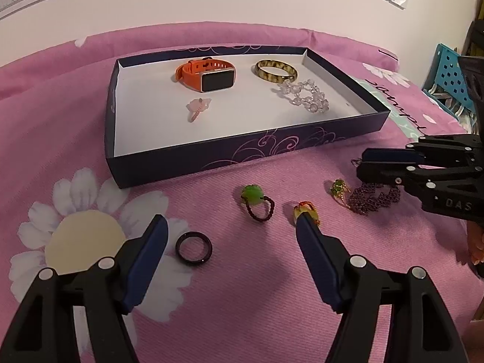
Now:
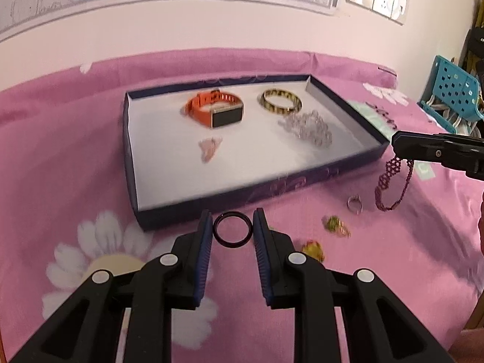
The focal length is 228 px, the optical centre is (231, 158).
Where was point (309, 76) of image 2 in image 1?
[306, 49]
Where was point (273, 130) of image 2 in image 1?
[266, 96]
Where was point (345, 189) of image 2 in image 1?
[343, 155]
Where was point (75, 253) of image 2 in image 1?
[48, 212]
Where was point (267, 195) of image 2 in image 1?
[255, 152]
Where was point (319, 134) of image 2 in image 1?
[315, 101]
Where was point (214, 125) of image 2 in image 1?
[204, 89]
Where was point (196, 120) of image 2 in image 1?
[186, 85]
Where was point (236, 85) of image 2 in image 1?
[229, 55]
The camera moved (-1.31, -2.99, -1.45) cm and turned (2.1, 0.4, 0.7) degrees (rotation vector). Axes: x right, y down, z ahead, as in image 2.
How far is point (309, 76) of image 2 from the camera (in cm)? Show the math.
Same point in image 1: (306, 49)
Lens distortion: too large to triangulate
Depth ≈ 35.8 cm
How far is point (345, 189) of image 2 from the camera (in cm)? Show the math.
Same point in image 1: (343, 155)
Lens distortion: too large to triangulate
Depth ≈ 21.9 cm
